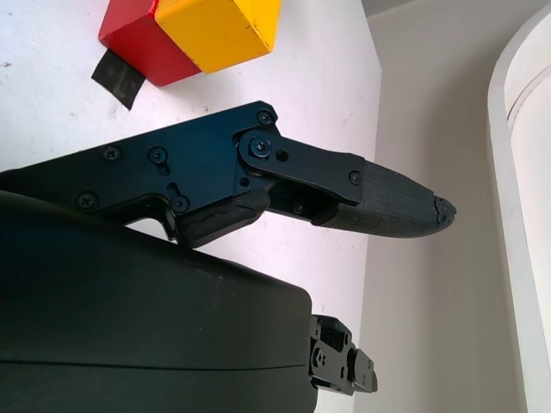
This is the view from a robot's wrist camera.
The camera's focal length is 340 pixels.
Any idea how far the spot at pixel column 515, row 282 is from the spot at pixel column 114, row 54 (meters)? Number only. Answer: 0.653
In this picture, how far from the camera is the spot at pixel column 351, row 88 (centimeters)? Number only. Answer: 64.2
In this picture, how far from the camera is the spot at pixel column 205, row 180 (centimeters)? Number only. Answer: 8.2
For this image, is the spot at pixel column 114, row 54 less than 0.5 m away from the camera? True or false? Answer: True
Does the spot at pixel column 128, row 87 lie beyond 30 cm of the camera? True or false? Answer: False
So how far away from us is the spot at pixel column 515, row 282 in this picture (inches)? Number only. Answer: 22.3
